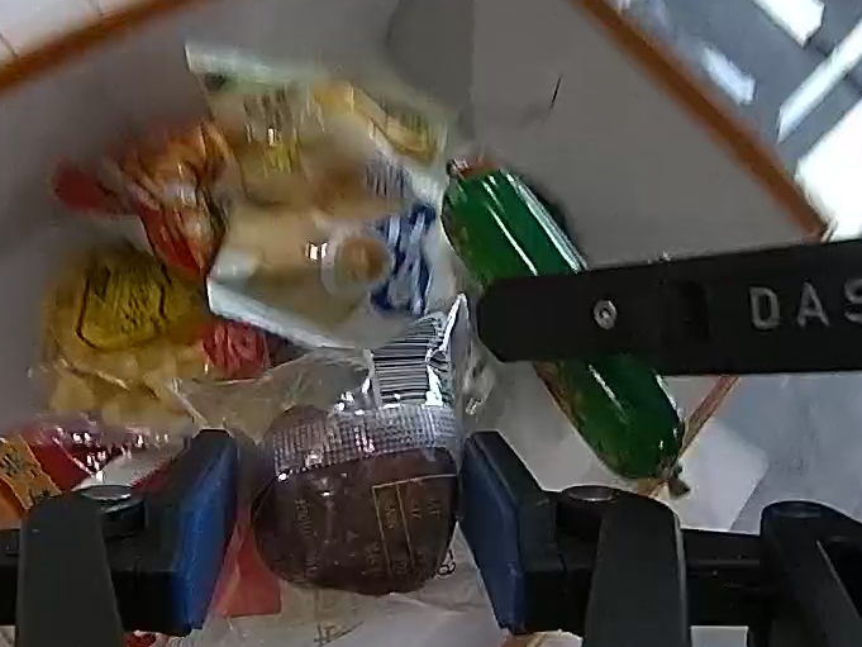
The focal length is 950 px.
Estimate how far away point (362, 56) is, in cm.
44.6
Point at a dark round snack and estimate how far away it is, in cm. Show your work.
Position in the image: (357, 507)
Opposite edges: (256, 498), (456, 502)
Apparent size = √((456 − 256)² + (502 − 498)²) = 200 px
Actual size ≈ 2.9 cm
Depth = focal length × actual size / apparent size = 950 × 2.9 / 200 = 13.8 cm
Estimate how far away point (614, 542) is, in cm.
9.3
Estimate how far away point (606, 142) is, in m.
0.395
